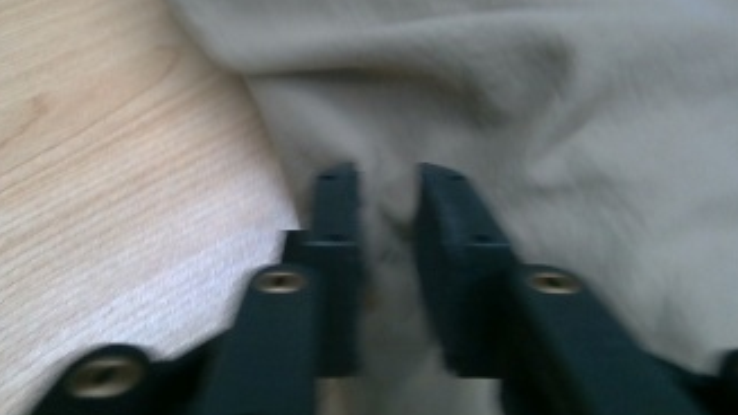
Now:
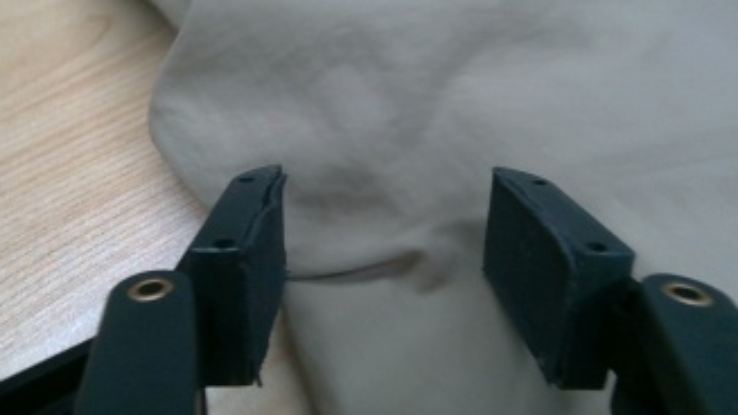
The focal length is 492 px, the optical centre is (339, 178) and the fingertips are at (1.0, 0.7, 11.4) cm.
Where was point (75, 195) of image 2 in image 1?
[154, 250]
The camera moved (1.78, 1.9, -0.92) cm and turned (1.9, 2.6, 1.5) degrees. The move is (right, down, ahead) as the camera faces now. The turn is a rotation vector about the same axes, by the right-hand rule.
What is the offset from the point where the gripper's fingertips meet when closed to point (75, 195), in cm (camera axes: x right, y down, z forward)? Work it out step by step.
Match in image 1: (154, 250)
Lens distortion: small
Without the rotation = (154, 250) rotated by (-1.9, -2.6, -1.5) degrees = (129, 273)
Disparity in y = 273 - 195 = 78 px
Pixels from centre = 273 - 178 = 95 px
Depth = (focal length * move down - pixels from centre * move ahead) / disparity = (492 * 1.9 - 95 * (-0.92)) / 78 = (934.8 - (-87.4)) / 78 = 1022.2 / 78 = 13.1 cm
Right of the camera = (x - centre x) * depth / focal length = (75 - 339) * 13.1 / 492 = -7.0 cm
Down from the camera = (y - centre y) * depth / focal length = (195 - 178) * 13.1 / 492 = 0.5 cm
Offset = (right, down, depth) - fingertips = (-7.0, 0.5, 13.1) - (1.0, 0.7, 11.4) = (-8.0, -0.2, 1.7) cm
Is that point where the fingertips would close? no
